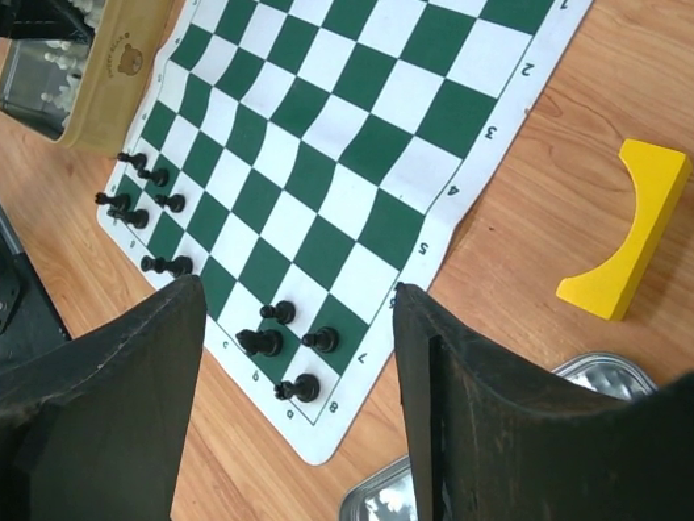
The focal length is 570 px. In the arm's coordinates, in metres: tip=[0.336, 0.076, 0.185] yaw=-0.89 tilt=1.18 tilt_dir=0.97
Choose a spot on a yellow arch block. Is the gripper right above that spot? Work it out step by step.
Yellow arch block: pixel (597, 291)
Going straight down, the gripper lands at: (507, 316)
Error right in the image ≈ 0.048 m
Error up in the image ≈ 0.007 m
Image right, in the arm's axes = (cos(yaw), sin(yaw)) = (cos(-0.89), sin(-0.89)) = (0.629, -0.777)
Image up, in the arm's axes = (-sin(yaw), cos(yaw)) = (0.777, 0.629)
Move = error right · image right + error up · image up = 0.048 · (0.629, -0.777) + 0.007 · (0.777, 0.629) = (0.036, -0.033) m
Goal = tip + move = (0.336, 0.076) + (0.036, -0.033) = (0.372, 0.043) m
Distance to move = √(0.036² + (-0.033)²) = 0.049 m
Lined up (within 0.02 m)? 0.049 ≥ 0.02, so no
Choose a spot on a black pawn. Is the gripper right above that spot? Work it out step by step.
Black pawn: pixel (302, 390)
Going straight down, the gripper lands at: (507, 316)
Error right in the image ≈ -0.122 m
Error up in the image ≈ -0.040 m
Image right, in the arm's axes = (cos(yaw), sin(yaw)) = (cos(-0.89), sin(-0.89)) = (0.629, -0.777)
Image up, in the arm's axes = (-sin(yaw), cos(yaw)) = (0.777, 0.629)
Move = error right · image right + error up · image up = -0.122 · (0.629, -0.777) + (-0.040) · (0.777, 0.629) = (-0.108, 0.070) m
Goal = tip + move = (0.336, 0.076) + (-0.108, 0.070) = (0.228, 0.146) m
Distance to move = √((-0.108)² + 0.070²) = 0.129 m
Lined up (within 0.02 m)? 0.129 ≥ 0.02, so no
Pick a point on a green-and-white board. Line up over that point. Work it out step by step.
Green-and-white board: pixel (360, 54)
Going straight down, the gripper lands at: (507, 316)
Error right in the image ≈ -0.081 m
Error up in the image ≈ 0.170 m
Image right, in the arm's axes = (cos(yaw), sin(yaw)) = (cos(-0.89), sin(-0.89)) = (0.629, -0.777)
Image up, in the arm's axes = (-sin(yaw), cos(yaw)) = (0.777, 0.629)
Move = error right · image right + error up · image up = -0.081 · (0.629, -0.777) + 0.170 · (0.777, 0.629) = (0.081, 0.170) m
Goal = tip + move = (0.336, 0.076) + (0.081, 0.170) = (0.417, 0.246) m
Distance to move = √(0.081² + 0.170²) = 0.188 m
Lined up already (within 0.02 m)? 0.188 ≥ 0.02, so no
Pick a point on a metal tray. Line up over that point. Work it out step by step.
Metal tray: pixel (376, 508)
Going straight down, the gripper lands at: (507, 316)
Error right in the image ≈ -0.080 m
Error up in the image ≈ -0.102 m
Image right, in the arm's axes = (cos(yaw), sin(yaw)) = (cos(-0.89), sin(-0.89)) = (0.629, -0.777)
Image up, in the arm's axes = (-sin(yaw), cos(yaw)) = (0.777, 0.629)
Move = error right · image right + error up · image up = -0.080 · (0.629, -0.777) + (-0.102) · (0.777, 0.629) = (-0.130, -0.002) m
Goal = tip + move = (0.336, 0.076) + (-0.130, -0.002) = (0.206, 0.074) m
Distance to move = √((-0.130)² + (-0.002)²) = 0.130 m
Lined up already (within 0.02 m)? 0.130 ≥ 0.02, so no
